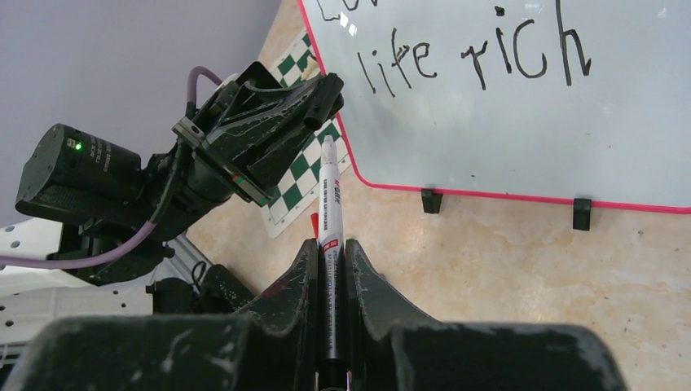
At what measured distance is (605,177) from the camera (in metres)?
0.290

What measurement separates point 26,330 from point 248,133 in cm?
39.7

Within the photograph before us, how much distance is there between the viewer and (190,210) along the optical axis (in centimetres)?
28.4

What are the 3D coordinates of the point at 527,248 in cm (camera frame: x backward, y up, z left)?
(-35.5, -5.2, -18.4)

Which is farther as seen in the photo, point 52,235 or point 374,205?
point 374,205

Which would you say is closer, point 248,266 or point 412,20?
point 412,20

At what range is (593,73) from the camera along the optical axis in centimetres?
25.6

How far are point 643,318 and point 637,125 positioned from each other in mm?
159

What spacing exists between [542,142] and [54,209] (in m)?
0.381

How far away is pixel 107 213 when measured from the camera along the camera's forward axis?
0.832ft

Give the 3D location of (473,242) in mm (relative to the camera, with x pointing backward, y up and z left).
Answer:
(-391, -49, -141)

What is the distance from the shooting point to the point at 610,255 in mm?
312

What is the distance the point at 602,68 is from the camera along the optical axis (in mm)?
251

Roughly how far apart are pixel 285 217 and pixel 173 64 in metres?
0.415

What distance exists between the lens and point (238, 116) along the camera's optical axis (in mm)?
232

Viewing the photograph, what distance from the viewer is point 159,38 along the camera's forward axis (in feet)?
2.246

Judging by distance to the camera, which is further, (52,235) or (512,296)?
(512,296)

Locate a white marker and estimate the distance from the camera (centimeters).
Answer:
[330,196], 15.3 centimeters
